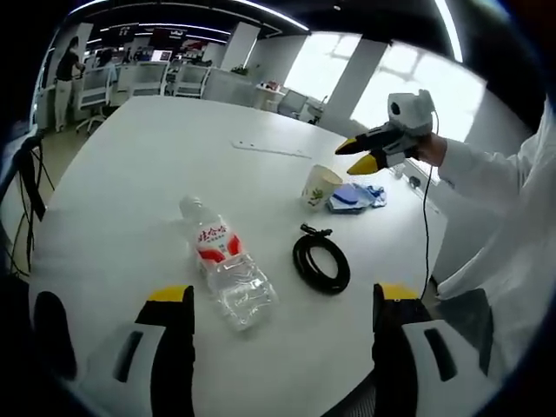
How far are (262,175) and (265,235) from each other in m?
0.18

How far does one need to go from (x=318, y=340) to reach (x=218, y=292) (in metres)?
0.14

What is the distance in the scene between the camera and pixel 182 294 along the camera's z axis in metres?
0.09

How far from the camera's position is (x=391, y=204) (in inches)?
26.13

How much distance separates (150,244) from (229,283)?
125 millimetres

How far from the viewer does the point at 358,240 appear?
1.235ft

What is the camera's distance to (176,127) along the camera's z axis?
0.45 metres

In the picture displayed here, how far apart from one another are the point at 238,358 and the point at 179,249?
149 mm

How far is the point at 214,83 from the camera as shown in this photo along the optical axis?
124.9cm

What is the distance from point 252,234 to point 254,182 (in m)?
0.15

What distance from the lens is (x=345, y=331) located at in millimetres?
200

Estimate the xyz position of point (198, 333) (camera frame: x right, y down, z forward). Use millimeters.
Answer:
(-87, 130, 139)

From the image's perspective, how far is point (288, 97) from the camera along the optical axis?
9.387 feet

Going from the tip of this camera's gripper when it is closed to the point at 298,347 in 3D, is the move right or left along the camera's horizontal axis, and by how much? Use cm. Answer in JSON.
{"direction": "right", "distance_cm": 2.0}

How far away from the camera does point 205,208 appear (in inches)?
8.52

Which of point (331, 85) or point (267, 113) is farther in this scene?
point (331, 85)

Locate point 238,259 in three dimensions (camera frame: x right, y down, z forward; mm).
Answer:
(-45, 52, 172)

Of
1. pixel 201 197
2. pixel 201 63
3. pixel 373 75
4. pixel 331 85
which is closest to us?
pixel 201 197

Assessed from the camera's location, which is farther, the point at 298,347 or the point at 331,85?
the point at 331,85

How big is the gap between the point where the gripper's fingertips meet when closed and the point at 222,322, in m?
0.10

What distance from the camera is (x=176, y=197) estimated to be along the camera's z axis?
26.3 cm

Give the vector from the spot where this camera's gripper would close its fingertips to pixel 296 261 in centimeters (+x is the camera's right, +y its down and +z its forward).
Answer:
(2.1, 3.1, 13.5)

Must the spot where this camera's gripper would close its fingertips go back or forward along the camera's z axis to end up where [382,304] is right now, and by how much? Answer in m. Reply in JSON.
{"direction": "back", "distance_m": 0.045}

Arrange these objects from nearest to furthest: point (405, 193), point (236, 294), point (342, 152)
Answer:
point (236, 294)
point (342, 152)
point (405, 193)

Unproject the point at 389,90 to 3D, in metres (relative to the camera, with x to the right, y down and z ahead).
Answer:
(1.620, -1.770, 2.036)

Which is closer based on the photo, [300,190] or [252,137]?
[300,190]

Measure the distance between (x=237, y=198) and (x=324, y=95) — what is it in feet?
11.95
